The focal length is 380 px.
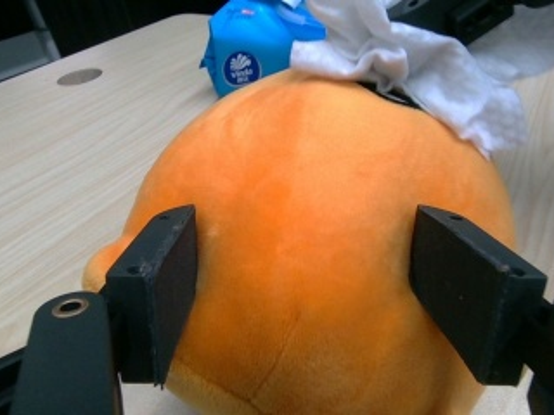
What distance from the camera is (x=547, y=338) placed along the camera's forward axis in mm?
60

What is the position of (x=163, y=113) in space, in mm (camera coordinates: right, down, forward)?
(-101, -84, 334)

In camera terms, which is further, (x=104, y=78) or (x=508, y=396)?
(x=104, y=78)

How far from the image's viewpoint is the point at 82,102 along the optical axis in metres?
0.366

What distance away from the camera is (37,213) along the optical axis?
238mm

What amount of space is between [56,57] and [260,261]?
7.109ft

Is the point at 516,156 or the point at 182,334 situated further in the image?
the point at 516,156

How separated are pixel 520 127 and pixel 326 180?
0.238 feet

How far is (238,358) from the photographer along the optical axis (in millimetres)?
84

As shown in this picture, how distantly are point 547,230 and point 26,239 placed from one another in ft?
0.955

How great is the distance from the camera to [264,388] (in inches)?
3.27

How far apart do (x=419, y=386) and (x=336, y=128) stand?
6.3cm

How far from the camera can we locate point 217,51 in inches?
12.22

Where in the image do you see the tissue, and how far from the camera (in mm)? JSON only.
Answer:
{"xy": [414, 66], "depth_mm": 118}

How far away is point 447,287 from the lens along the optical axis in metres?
0.080

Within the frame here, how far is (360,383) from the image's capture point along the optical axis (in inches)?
3.25

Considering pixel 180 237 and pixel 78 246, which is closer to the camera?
pixel 180 237

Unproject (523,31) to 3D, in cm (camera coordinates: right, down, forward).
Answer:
(7.9, -5.7, 12.1)

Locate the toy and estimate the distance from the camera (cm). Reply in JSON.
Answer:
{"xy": [312, 215], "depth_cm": 8.5}
